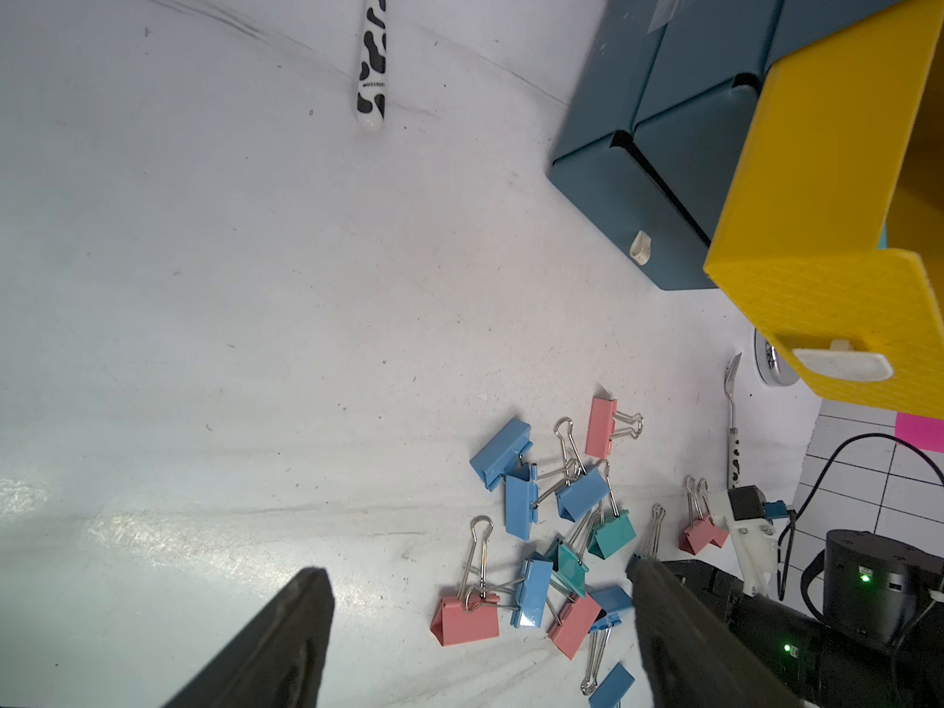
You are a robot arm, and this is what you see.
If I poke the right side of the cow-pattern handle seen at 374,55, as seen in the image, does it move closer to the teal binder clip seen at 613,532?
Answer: No.
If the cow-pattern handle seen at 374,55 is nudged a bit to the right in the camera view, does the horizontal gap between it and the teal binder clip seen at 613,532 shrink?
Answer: Yes.
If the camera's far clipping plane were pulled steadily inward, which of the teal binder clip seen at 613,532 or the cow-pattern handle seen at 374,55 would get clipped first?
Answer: The teal binder clip.
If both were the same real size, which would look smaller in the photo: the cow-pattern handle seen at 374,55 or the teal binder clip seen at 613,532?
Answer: The teal binder clip.
